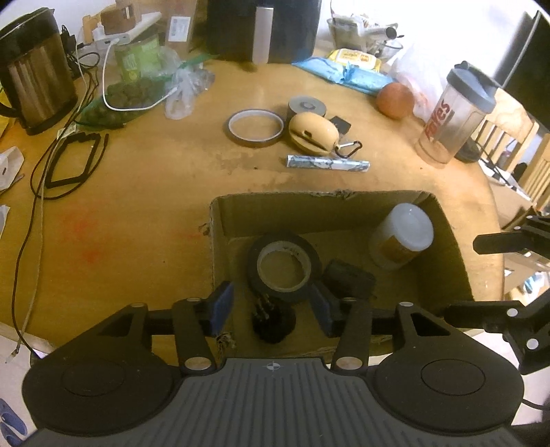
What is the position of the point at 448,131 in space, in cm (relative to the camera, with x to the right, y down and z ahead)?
(28.3, -15.7, 31.9)

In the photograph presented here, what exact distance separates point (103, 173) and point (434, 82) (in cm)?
60.5

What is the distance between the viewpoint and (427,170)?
0.38 m

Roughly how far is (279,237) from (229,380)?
202 mm

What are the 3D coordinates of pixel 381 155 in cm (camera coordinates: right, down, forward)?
(17.6, -11.9, 37.4)

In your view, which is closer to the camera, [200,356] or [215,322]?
[200,356]

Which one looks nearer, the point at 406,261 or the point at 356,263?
the point at 406,261

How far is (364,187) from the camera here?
1.093 ft

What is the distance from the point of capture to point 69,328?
0.639 feet

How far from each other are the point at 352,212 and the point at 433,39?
56.4cm

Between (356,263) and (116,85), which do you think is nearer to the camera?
(356,263)

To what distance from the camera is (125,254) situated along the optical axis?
24.8 centimetres

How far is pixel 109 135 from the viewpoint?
1.099ft

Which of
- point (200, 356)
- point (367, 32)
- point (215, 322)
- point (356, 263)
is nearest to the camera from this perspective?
point (200, 356)

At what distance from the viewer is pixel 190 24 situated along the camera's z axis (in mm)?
379

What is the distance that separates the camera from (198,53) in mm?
511

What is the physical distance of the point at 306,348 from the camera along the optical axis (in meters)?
0.22

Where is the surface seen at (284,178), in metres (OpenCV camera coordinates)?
(0.016, -0.065, 0.324)

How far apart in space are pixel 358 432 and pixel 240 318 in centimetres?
20.0

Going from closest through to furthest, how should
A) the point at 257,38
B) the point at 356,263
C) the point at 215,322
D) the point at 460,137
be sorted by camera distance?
the point at 215,322 → the point at 356,263 → the point at 460,137 → the point at 257,38

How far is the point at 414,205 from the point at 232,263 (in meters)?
0.20

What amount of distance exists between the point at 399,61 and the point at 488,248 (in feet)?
1.62

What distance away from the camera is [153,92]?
1.184 ft
